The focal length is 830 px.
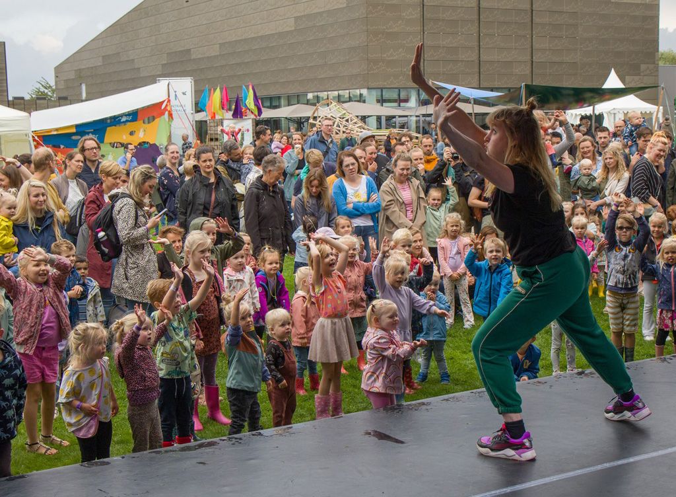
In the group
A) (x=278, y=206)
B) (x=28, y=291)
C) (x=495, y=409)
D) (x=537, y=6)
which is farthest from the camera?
(x=537, y=6)

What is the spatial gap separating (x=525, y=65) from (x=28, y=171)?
38844mm

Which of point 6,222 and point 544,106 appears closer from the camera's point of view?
point 6,222

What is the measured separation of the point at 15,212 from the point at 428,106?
2732cm

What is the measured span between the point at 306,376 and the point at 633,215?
3.57 m

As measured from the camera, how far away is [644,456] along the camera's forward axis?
3.96 metres

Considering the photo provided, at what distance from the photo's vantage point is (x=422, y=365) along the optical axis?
7.94 metres

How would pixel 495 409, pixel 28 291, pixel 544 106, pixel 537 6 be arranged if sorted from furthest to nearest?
pixel 537 6 > pixel 544 106 > pixel 28 291 > pixel 495 409

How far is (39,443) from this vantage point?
618 cm

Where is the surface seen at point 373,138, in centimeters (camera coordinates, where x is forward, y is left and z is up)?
(1257, -55, 167)

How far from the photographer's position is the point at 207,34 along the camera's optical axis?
2039 inches

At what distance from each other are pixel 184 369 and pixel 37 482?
2.09 meters

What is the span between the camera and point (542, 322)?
4074mm

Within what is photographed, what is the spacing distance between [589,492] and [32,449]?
166 inches

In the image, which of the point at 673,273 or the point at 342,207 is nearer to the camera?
the point at 673,273

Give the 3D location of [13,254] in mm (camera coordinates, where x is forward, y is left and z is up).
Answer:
(7340, 2870, -55)

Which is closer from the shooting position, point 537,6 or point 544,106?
point 544,106

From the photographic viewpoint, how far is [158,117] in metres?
20.9

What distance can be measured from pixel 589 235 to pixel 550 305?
676 centimetres

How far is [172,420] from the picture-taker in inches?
234

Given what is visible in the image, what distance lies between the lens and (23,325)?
607 centimetres

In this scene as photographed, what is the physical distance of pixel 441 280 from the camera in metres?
9.81

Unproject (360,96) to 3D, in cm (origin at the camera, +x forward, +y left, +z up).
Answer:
(4219, -112, 770)
